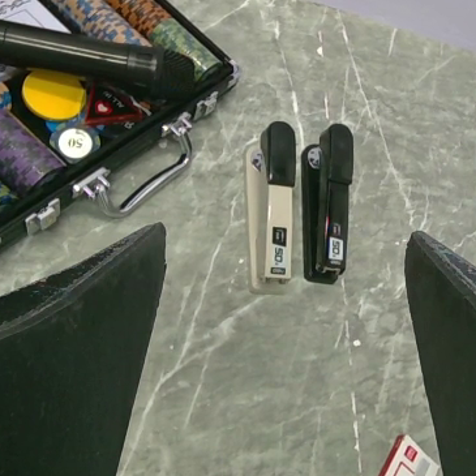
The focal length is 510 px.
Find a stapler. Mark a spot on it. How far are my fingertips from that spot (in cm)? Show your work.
Where the fingertips would meet: pixel (284, 238), depth ≈ 14.9 cm
Stapler: pixel (325, 161), depth ≈ 49.5 cm
Forward = object depth - fingertip depth = 49.5 - 14.9 = 34.6 cm
Right of the fingertips ≈ 2.6 cm
Down from the fingertips ≈ -3.4 cm
Total distance = √(forward² + right² + down²) = √(34.6² + 2.6² + (-3.4)²) = 34.9 cm
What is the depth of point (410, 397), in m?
0.455
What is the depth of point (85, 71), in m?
0.422
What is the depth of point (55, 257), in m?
0.395
